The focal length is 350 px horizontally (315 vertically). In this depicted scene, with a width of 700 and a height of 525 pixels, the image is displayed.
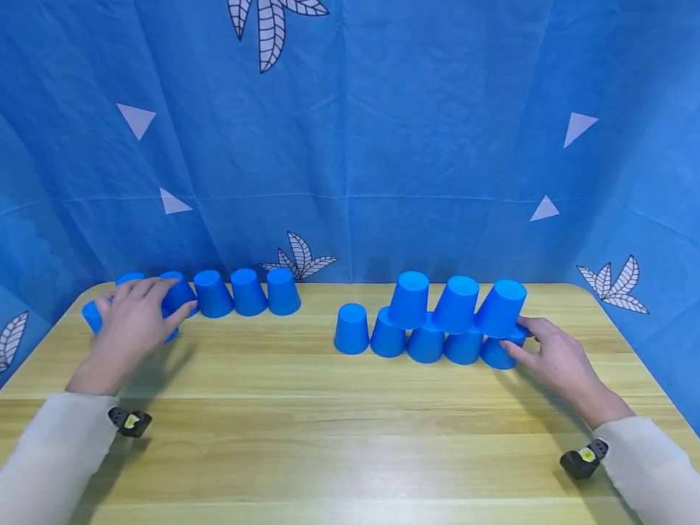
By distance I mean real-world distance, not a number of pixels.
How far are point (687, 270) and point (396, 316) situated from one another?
1.432 feet

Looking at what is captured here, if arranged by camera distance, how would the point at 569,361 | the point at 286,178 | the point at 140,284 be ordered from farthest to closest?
the point at 286,178
the point at 140,284
the point at 569,361

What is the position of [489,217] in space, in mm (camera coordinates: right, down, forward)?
(243, -87, 608)

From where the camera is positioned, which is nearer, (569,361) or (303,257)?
(569,361)

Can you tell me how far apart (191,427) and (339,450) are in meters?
0.21

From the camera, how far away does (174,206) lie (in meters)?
0.60

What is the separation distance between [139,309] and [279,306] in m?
0.24

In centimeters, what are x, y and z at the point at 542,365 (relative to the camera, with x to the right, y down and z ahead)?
(25.8, 15.3, 46.5)

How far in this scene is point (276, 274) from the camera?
62.3 cm

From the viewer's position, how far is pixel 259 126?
502mm

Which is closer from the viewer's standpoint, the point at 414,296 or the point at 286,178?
the point at 414,296

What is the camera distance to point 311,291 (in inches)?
28.47

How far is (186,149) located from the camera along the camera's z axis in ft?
1.73

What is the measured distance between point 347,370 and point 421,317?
0.15m

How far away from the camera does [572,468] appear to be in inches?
16.16

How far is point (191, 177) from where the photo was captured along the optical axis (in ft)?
1.84

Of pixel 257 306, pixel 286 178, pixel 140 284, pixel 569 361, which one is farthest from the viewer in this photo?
pixel 257 306

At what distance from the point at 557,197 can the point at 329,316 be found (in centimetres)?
45.5

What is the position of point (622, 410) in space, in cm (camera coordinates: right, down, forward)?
(31.9, 19.3, 40.3)

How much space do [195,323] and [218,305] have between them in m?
0.05

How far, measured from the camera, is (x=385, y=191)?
1.899 feet

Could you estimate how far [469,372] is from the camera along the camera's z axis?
1.842 ft

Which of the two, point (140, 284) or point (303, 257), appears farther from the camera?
point (303, 257)
